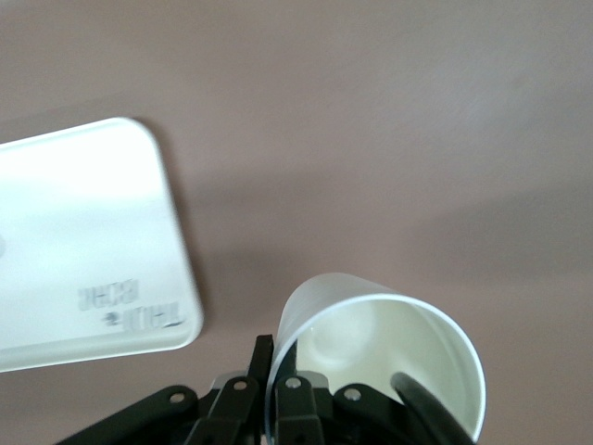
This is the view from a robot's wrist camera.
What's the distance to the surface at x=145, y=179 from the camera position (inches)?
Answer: 12.7 inches
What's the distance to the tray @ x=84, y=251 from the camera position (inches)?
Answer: 13.6 inches
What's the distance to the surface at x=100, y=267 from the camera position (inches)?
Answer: 13.7 inches
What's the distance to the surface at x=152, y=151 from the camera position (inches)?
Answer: 12.4 inches
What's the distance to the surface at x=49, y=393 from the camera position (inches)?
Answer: 15.3 inches
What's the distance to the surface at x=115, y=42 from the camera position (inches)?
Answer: 12.0 inches
